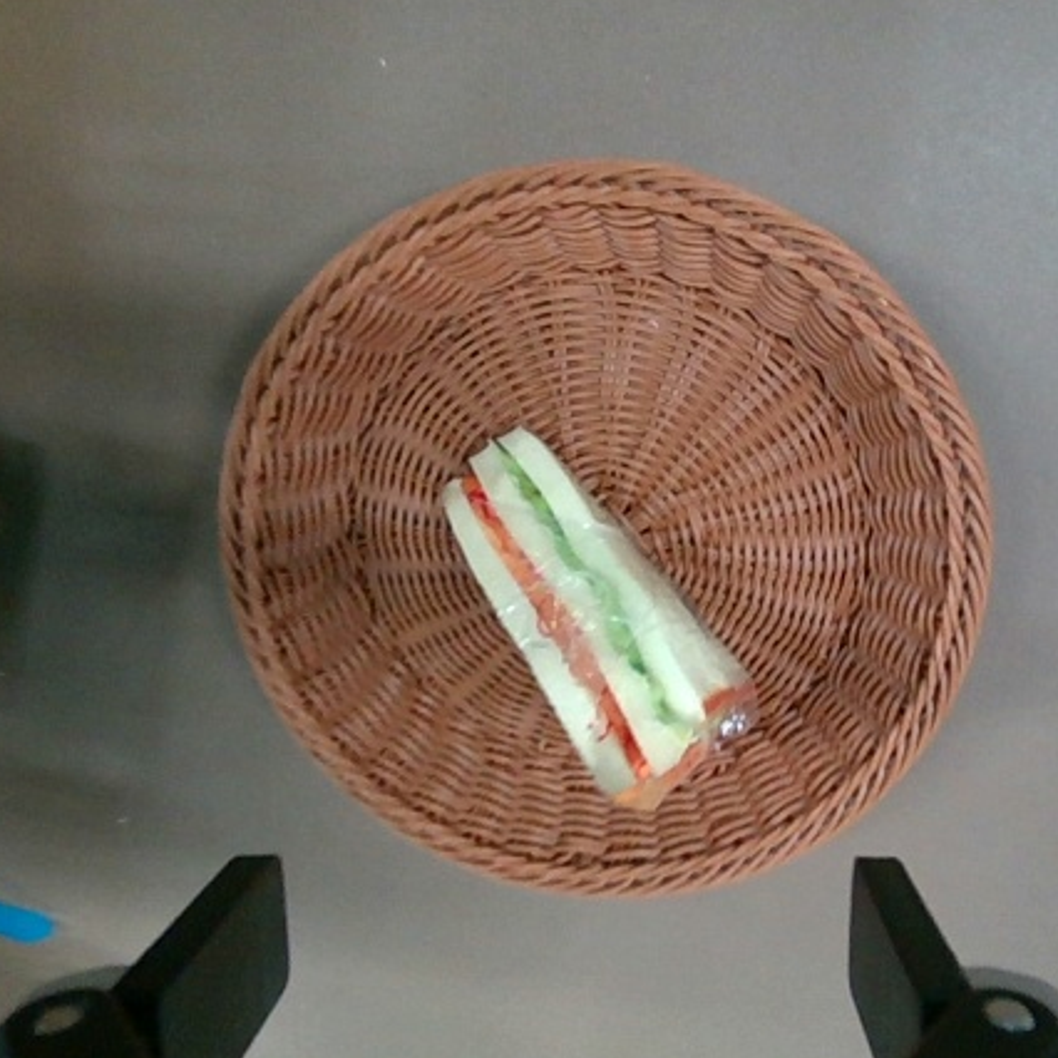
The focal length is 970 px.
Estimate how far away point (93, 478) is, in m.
0.427
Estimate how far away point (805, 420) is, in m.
0.385
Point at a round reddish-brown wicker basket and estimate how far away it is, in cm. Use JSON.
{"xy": [704, 351], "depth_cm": 37.9}
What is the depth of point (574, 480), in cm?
37.3
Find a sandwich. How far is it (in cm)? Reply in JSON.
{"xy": [644, 686], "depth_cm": 31.9}
